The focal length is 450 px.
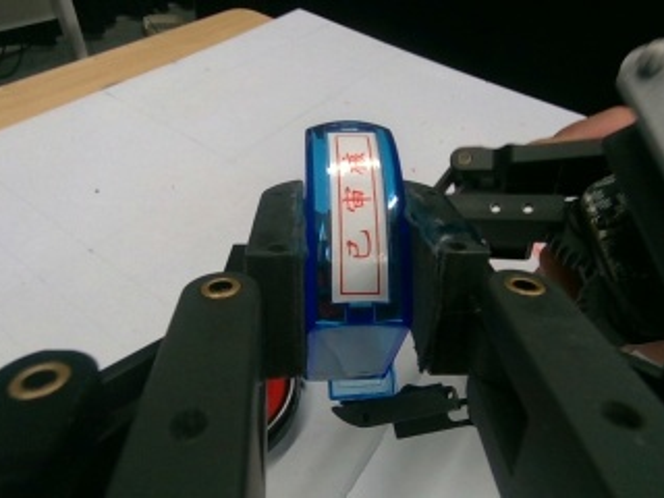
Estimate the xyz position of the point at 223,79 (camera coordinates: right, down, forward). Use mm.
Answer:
(-101, -157, 415)

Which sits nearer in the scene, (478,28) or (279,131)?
(279,131)

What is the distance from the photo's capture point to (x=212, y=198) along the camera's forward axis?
305 mm

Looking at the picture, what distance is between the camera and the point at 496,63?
0.582 m

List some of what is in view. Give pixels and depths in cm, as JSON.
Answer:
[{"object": "blue stamp", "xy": [357, 250], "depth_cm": 9.7}]

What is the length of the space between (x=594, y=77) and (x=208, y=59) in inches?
17.59

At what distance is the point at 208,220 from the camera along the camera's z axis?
0.953 feet

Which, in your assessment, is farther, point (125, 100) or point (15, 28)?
point (15, 28)

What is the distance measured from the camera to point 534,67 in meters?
0.562

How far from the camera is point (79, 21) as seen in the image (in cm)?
150.2

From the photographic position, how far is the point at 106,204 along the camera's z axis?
0.290 m

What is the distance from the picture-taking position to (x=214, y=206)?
300 millimetres

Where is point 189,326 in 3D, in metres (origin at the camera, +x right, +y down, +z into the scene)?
(-0.022, 0.012, 0.068)

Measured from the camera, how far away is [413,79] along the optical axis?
0.455 meters

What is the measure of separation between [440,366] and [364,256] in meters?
0.027

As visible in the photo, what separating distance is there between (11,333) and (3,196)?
0.112 meters

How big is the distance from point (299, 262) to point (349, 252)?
1.7cm

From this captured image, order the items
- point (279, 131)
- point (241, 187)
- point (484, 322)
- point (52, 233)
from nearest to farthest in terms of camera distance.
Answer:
point (484, 322) < point (52, 233) < point (241, 187) < point (279, 131)
